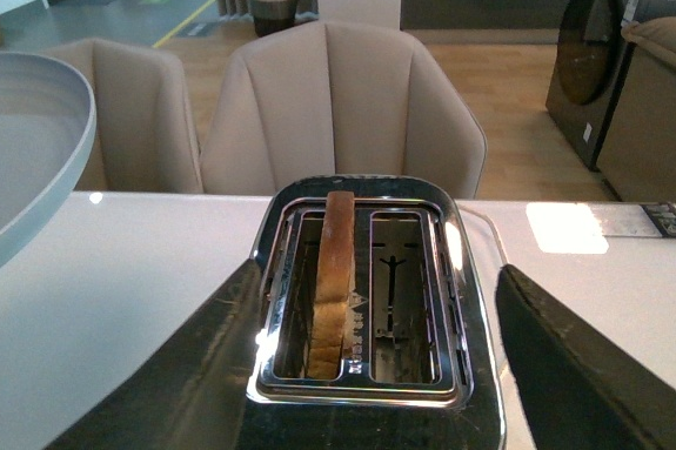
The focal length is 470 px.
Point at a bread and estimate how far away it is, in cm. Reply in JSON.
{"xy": [334, 280], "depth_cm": 26.6}
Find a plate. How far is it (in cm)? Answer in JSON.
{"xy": [11, 155], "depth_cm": 25.1}
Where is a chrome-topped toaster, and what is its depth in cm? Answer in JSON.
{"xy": [368, 385], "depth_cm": 24.1}
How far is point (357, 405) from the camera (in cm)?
23.1
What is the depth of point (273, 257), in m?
0.332
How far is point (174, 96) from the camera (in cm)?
78.2
